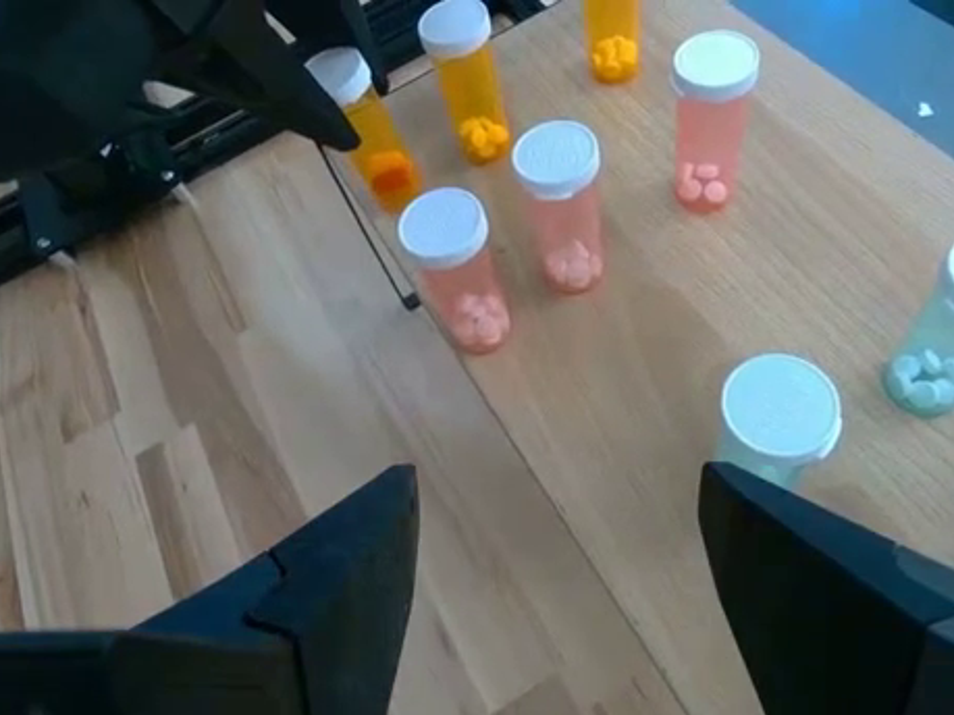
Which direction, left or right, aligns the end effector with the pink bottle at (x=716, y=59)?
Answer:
With respect to the fingers, the pink bottle at (x=716, y=59) is located on the right.
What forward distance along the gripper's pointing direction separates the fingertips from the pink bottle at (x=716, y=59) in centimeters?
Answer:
The forward distance from the fingertips along the gripper's axis to the pink bottle at (x=716, y=59) is 13.8 centimeters.
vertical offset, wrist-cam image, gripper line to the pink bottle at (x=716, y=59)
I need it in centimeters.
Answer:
The gripper-frame vertical offset from the gripper line to the pink bottle at (x=716, y=59) comes out to 7.5 centimeters up.
